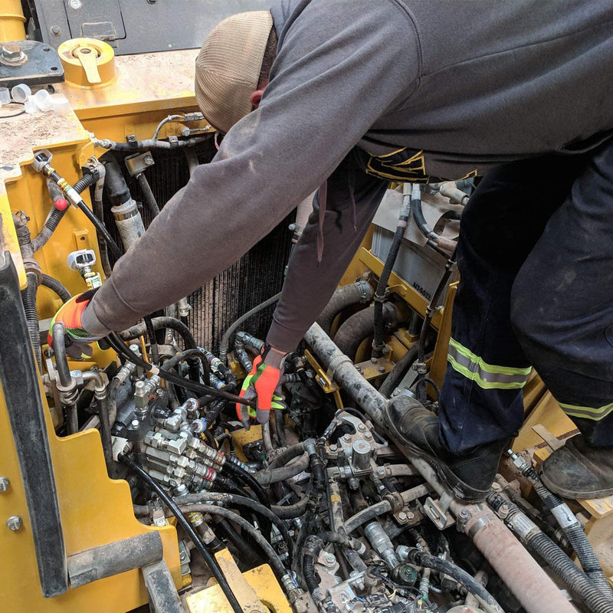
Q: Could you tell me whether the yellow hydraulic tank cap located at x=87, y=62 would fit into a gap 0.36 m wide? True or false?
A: true
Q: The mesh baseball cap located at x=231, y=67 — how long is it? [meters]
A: 0.23
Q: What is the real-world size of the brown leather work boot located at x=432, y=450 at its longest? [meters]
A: 0.32
